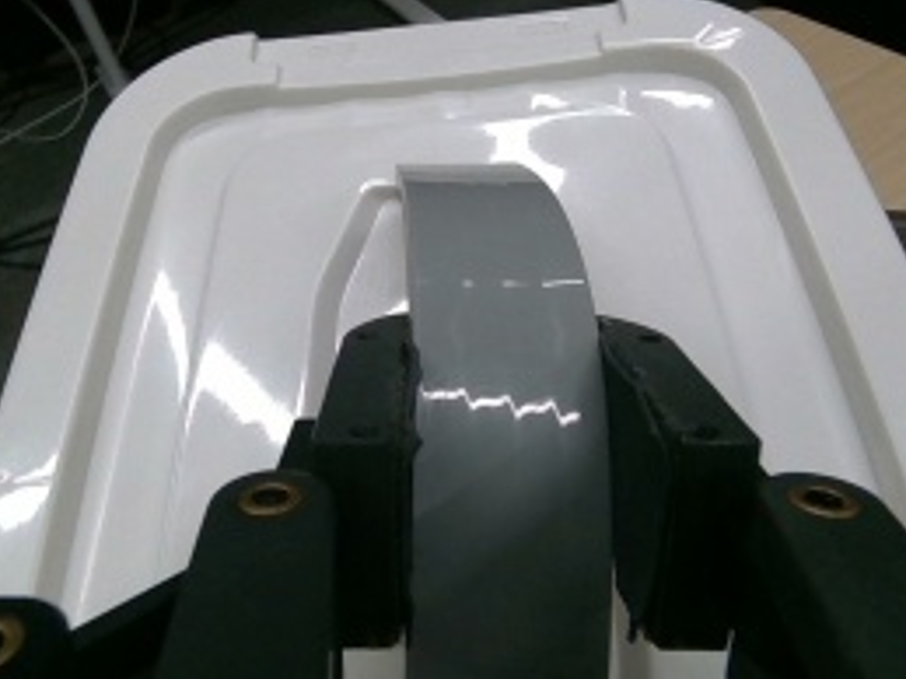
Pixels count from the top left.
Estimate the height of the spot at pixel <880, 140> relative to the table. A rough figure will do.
Its height is 0 cm.

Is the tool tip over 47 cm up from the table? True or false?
false

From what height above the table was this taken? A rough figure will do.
The camera is at 35 cm.

